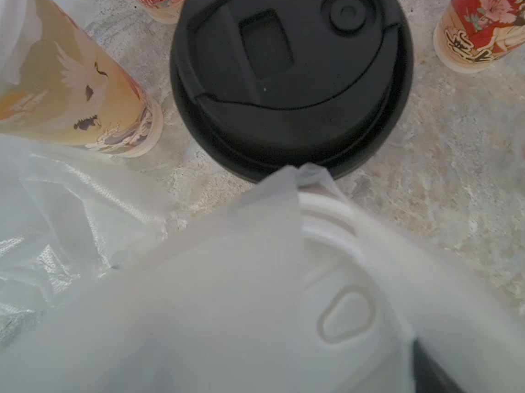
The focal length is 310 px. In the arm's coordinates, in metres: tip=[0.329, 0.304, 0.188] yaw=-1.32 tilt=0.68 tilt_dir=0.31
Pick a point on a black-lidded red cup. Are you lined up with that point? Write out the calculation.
Black-lidded red cup: at (289, 60)
Going straight down, the gripper lands at: (308, 268)
Error right in the picture ≈ -0.003 m
Error up in the picture ≈ 0.083 m
Picture right, in the arm's axes = (cos(yaw), sin(yaw)) = (cos(-1.32), sin(-1.32)) = (0.248, -0.969)
Picture up, in the arm's axes = (-sin(yaw), cos(yaw)) = (0.969, 0.248)
Move = error right · picture right + error up · picture up = -0.003 · (0.248, -0.969) + 0.083 · (0.969, 0.248) = (0.080, 0.023) m
Target = tip + move = (0.329, 0.304) + (0.080, 0.023) = (0.409, 0.327) m
Length of the move = √(0.080² + 0.023²) = 0.083 m
Lined up (within 0.02 m)? 0.083 ≥ 0.02, so no
